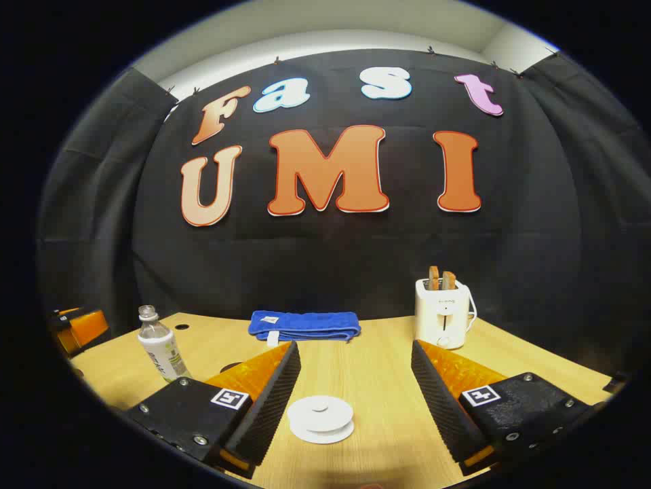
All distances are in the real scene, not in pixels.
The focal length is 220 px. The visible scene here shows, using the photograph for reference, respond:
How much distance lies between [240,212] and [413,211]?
0.594 metres

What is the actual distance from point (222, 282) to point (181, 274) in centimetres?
21.5

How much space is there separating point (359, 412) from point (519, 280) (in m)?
0.740

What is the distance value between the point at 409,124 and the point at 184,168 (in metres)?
0.895

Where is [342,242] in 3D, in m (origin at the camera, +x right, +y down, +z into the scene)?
(0.056, -0.009, 0.706)

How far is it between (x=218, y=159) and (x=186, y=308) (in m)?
0.704

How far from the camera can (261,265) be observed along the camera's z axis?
74.3 centimetres

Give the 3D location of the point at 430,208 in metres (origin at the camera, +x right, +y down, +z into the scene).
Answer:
(0.340, -0.136, 0.644)

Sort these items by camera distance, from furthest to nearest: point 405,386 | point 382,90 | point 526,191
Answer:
point 382,90
point 526,191
point 405,386

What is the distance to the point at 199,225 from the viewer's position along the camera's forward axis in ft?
2.423

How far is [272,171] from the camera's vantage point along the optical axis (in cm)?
70.7

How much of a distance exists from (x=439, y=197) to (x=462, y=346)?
51.8 centimetres

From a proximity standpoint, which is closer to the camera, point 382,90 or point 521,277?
point 521,277

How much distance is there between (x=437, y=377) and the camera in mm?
81

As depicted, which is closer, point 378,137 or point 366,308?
point 378,137

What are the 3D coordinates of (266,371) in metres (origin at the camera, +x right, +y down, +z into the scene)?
(-0.036, 0.082, 0.102)

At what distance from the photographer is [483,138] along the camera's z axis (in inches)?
22.03

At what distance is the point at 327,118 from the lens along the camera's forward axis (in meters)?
0.675

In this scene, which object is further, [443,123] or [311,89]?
[311,89]

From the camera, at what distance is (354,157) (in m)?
0.658

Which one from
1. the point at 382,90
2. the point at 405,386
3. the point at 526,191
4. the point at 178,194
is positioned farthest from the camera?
the point at 178,194

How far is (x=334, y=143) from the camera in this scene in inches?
26.91

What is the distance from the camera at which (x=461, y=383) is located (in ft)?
0.232
